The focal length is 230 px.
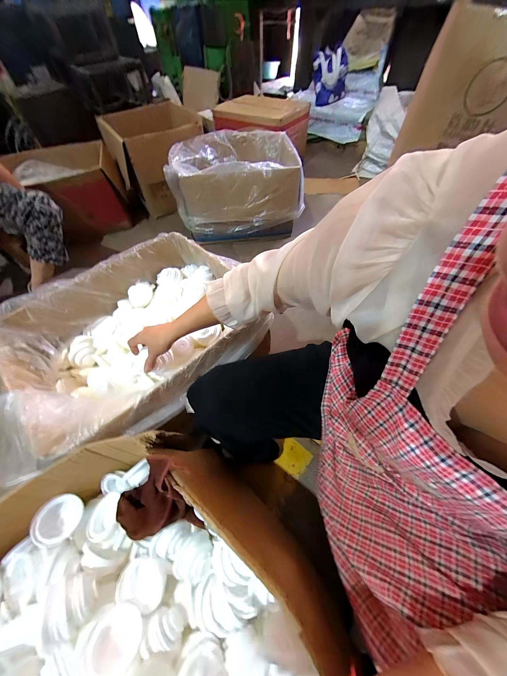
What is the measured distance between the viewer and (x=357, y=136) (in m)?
1.90

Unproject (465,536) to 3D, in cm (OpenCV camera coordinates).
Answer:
(27.4, 25.6, 29.7)

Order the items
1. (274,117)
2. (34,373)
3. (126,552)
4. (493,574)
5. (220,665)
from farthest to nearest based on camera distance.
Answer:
(274,117), (34,373), (126,552), (220,665), (493,574)

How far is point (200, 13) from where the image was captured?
1443 millimetres

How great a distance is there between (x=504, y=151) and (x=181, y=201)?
1.16 meters

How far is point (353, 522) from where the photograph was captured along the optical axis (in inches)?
14.78

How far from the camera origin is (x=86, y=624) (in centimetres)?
35.1

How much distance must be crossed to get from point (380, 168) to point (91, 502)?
7.794 feet

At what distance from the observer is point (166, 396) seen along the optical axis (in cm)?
51.1

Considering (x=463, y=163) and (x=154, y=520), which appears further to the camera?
(x=154, y=520)

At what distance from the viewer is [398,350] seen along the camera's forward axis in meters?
0.22

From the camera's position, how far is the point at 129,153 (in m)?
1.11

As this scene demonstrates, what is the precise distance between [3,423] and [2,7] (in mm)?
2017

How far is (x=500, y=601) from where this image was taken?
256 mm

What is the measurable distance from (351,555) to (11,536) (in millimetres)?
580

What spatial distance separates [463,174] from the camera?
0.16 m

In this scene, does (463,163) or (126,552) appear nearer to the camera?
(463,163)

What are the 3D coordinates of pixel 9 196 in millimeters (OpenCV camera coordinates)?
(-895, -517, 842)

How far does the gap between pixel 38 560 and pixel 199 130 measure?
5.378ft

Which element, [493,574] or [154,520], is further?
[154,520]

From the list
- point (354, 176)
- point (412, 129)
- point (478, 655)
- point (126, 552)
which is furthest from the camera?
point (354, 176)

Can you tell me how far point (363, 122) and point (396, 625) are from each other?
2713mm

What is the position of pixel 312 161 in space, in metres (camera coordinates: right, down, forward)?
(0.484, -1.446, 1.883)
